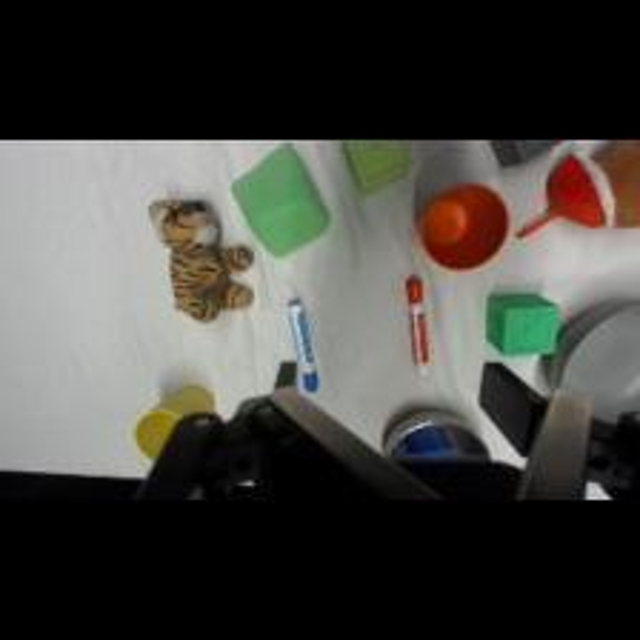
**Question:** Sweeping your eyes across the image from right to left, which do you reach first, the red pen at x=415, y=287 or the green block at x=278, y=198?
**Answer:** the red pen

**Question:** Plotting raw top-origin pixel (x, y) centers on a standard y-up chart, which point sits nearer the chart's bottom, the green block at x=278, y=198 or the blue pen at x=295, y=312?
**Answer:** the green block

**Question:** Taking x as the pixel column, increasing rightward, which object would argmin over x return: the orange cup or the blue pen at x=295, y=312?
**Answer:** the blue pen

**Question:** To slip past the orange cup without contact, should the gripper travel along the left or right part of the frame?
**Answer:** left

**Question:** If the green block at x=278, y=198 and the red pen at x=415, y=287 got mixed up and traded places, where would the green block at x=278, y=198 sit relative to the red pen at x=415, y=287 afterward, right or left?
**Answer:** right

